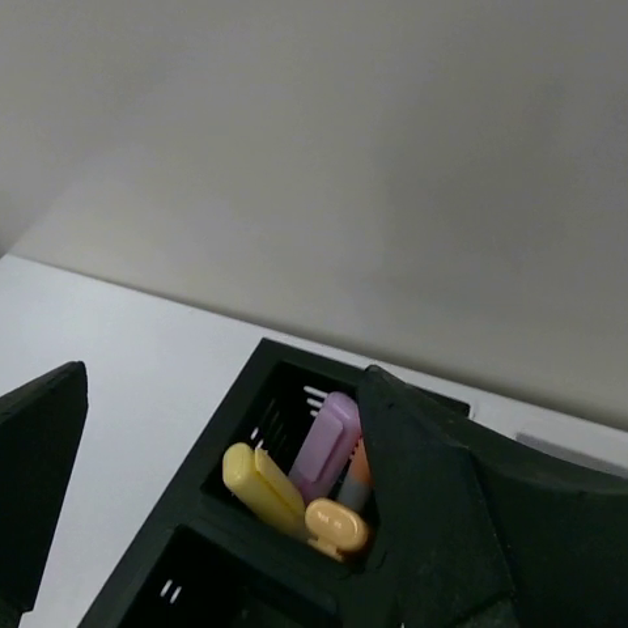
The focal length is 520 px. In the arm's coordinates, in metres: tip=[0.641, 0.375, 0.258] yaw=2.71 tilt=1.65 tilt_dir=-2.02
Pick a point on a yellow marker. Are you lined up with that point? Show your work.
Yellow marker: at (257, 480)
Spot straight below the gripper: (283, 521)
Error right in the picture: about -0.008 m
Error up in the picture: about 0.012 m
Picture right, in the arm's axes = (cos(yaw), sin(yaw)) = (cos(2.71), sin(2.71)) = (-0.908, 0.418)
Picture up, in the arm's axes = (-sin(yaw), cos(yaw)) = (-0.418, -0.908)
Move = error right * picture right + error up * picture up = -0.008 * (-0.908, 0.418) + 0.012 * (-0.418, -0.908) = (0.002, -0.014) m
Target = tip + move = (0.641, 0.375) + (0.002, -0.014) = (0.643, 0.361) m
Distance to move = sqrt(0.002^2 + (-0.014)^2) = 0.014 m
Lined up (within 0.02 m)? 0.014 < 0.02, so yes
